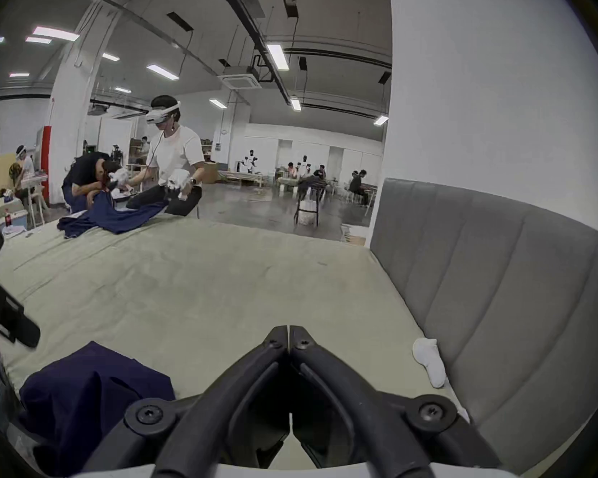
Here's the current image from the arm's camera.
> The spot at pixel x=373, y=279 and the spot at pixel x=319, y=116: which is further from the camera?
spot at pixel x=319, y=116
> Pick the nearer of the spot at pixel x=406, y=228 and the spot at pixel x=238, y=78.
spot at pixel x=406, y=228
> Camera distance of the spot at pixel x=249, y=99, in m? Digits only.
7.7
